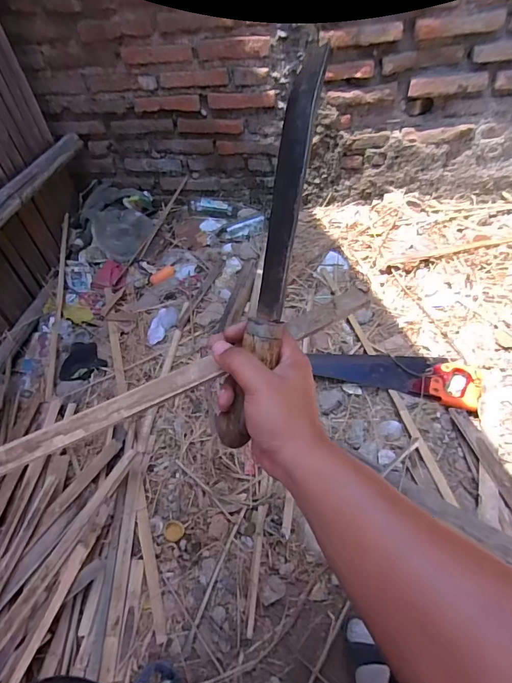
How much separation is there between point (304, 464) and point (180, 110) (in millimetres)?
1280

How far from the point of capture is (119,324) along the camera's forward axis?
3.698 ft

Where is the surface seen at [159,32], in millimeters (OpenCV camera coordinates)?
(-264, -847, 1129)

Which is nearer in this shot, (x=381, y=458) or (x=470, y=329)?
(x=381, y=458)

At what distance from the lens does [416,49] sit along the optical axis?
43.76 inches

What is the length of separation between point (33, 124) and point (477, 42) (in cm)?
125.8

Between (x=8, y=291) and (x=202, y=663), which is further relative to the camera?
(x=8, y=291)

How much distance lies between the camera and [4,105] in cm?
108.9

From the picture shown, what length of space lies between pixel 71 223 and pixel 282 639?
1283 millimetres

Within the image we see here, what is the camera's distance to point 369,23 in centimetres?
105.7

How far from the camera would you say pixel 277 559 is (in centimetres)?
74.6

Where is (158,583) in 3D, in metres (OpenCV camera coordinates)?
(-0.175, 0.436, 0.741)

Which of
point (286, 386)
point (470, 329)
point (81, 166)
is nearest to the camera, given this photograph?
point (286, 386)

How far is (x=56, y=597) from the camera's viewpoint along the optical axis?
0.671 m

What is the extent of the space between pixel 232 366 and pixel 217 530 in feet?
1.891

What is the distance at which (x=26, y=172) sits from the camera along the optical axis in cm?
114.7

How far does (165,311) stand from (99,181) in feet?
2.184

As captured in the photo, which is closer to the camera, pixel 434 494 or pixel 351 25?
pixel 434 494

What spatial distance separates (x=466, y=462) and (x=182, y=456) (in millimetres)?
591

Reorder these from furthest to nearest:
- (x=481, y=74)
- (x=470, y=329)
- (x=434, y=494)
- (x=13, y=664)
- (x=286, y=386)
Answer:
(x=481, y=74) → (x=470, y=329) → (x=434, y=494) → (x=13, y=664) → (x=286, y=386)

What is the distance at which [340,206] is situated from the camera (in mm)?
1399

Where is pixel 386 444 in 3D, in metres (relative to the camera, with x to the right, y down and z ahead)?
(0.276, 0.218, 0.867)

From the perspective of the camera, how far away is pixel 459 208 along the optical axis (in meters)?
1.351
